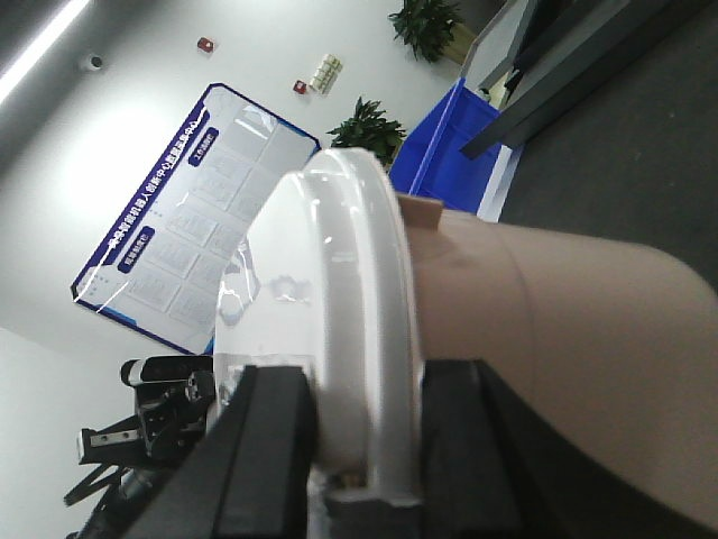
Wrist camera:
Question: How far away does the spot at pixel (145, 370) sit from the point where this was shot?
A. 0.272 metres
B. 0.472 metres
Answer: B

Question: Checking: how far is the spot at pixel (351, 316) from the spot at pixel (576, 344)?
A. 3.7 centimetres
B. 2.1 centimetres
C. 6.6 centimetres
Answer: C

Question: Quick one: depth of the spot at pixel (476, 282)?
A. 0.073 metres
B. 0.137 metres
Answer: B

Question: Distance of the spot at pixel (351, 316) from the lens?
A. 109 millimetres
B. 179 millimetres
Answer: A

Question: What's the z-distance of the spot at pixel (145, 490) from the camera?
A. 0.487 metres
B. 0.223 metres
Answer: A

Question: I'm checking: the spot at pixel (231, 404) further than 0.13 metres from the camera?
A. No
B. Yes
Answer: A

